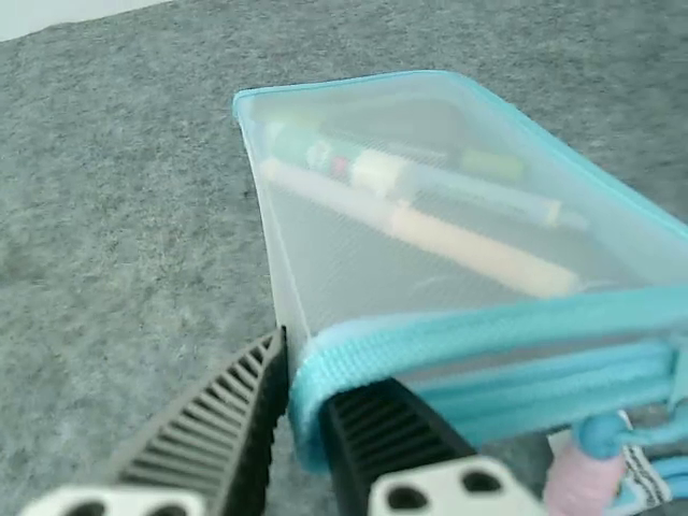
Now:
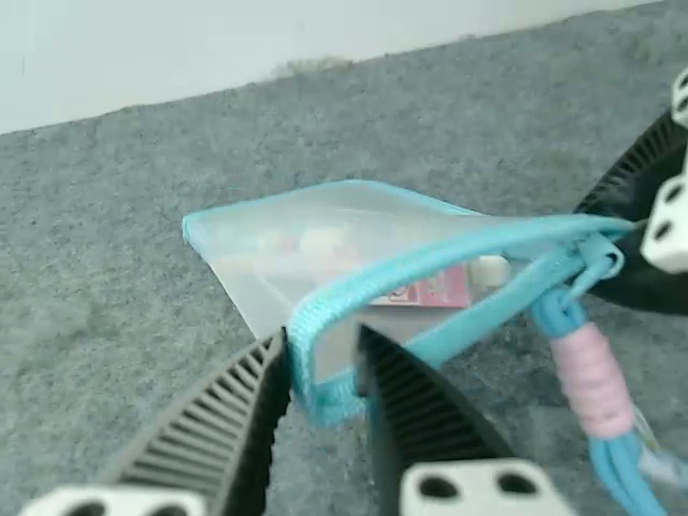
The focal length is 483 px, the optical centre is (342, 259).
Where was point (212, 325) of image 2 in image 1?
[153, 260]
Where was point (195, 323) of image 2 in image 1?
[133, 259]
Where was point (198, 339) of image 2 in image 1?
[137, 276]
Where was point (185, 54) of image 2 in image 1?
out of view
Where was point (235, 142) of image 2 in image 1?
[179, 56]
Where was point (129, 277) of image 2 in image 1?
[55, 212]
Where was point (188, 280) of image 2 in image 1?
[125, 211]
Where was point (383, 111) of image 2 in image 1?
[348, 15]
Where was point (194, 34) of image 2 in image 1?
out of view
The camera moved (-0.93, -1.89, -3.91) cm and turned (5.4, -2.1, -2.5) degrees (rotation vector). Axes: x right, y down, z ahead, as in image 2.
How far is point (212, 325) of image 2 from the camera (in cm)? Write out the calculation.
Same point in image 1: (153, 260)
Lens distortion: small
Without the rotation = (153, 260) rotated by (-5.4, 2.1, 2.5) degrees = (172, 298)
Parallax in x = 172 - 212 = -40 px
Pixels from centre = 172 - 342 = -170 px
Depth = (focal length · move right - pixels from centre · move ahead) / parallax = (483 · (-0.93) - (-170) · (-3.91)) / (-40) = (-449.19 - 664.7) / (-40) = -1113.89 / (-40) = 27.8 cm
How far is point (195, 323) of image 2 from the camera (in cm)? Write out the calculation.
Same point in image 1: (133, 259)
Lens distortion: small
Without the rotation = (133, 259) rotated by (-5.4, 2.1, 2.5) degrees = (152, 296)
Parallax in x = 152 - 195 = -43 px
Pixels from centre = 152 - 342 = -190 px
Depth = (focal length · move right - pixels from centre · move ahead) / parallax = (483 · (-0.93) - (-190) · (-3.91)) / (-43) = (-449.19 - 742.9) / (-43) = -1192.09 / (-43) = 27.7 cm
